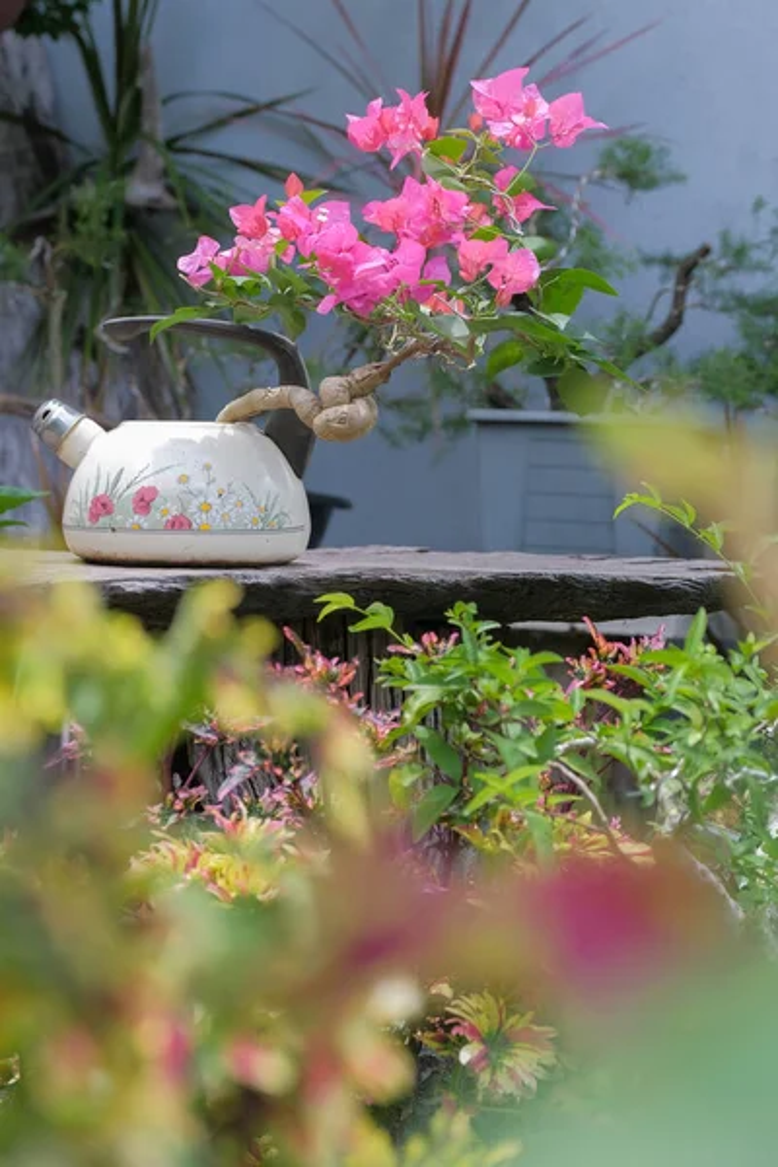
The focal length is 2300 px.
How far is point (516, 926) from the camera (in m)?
0.793
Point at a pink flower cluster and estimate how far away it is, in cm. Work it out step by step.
Position in the image: (409, 212)
Edge pixels: (195, 286), (600, 123)
Span in pixels = √((600 - 195)² + (286 - 123)²) = 437 px
True span ≈ 33.8 cm
Depth = focal length × true span / span in pixels = 2300 × 33.8 / 437 = 177.9 cm
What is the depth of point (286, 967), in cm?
80.1
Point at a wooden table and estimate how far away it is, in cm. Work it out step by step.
Position in the image: (415, 582)
Edge pixels: (0, 565), (730, 582)
Span in pixels = √((730 - 0)² + (582 - 565)²) = 730 px
True span ≈ 60.6 cm
Depth = focal length × true span / span in pixels = 2300 × 60.6 / 730 = 190.9 cm
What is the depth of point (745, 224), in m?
3.824
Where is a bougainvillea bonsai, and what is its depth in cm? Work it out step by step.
Position in the image: (423, 263)
Edge pixels: (158, 329), (601, 123)
Span in pixels = √((601 - 158)² + (329 - 123)²) = 489 px
True span ≈ 38.0 cm
Depth = focal length × true span / span in pixels = 2300 × 38.0 / 489 = 178.7 cm
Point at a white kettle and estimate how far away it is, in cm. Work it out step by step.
Position in the image: (185, 475)
Edge pixels: (69, 487), (306, 463)
Span in pixels = √((306 - 69)² + (487 - 463)²) = 238 px
True span ≈ 19.8 cm
Depth = focal length × true span / span in pixels = 2300 × 19.8 / 238 = 191.3 cm
